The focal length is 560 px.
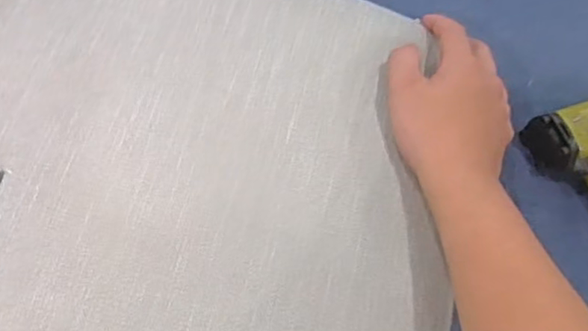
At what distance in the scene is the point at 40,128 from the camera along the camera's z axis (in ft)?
1.302

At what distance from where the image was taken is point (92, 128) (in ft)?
1.323

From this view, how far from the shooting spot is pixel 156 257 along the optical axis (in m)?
0.375

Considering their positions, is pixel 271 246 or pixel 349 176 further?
pixel 349 176

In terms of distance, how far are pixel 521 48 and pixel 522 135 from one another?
10.7 cm

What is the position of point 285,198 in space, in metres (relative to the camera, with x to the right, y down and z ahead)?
(-0.009, 0.024, 0.413)

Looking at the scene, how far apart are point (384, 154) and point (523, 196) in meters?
0.172

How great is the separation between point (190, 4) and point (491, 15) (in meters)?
0.332

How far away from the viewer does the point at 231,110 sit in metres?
0.431

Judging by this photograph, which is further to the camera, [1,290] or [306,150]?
[306,150]

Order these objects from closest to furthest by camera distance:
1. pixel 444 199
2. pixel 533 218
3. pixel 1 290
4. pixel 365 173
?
pixel 1 290 < pixel 444 199 < pixel 365 173 < pixel 533 218

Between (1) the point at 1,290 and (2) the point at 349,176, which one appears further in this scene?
(2) the point at 349,176

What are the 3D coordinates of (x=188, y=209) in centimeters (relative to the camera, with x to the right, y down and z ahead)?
(-7.7, 3.1, 39.3)

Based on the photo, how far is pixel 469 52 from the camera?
1.553 ft

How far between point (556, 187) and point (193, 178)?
34.1 centimetres

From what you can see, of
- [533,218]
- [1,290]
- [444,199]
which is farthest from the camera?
[533,218]

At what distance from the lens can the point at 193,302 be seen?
1.211ft

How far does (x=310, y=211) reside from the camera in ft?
1.364

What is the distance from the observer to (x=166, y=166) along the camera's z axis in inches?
15.82

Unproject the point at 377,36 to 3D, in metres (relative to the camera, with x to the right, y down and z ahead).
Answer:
(0.070, -0.112, 0.495)

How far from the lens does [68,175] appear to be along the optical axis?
387 mm

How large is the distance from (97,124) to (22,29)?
0.111 m

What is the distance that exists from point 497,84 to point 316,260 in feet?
0.669
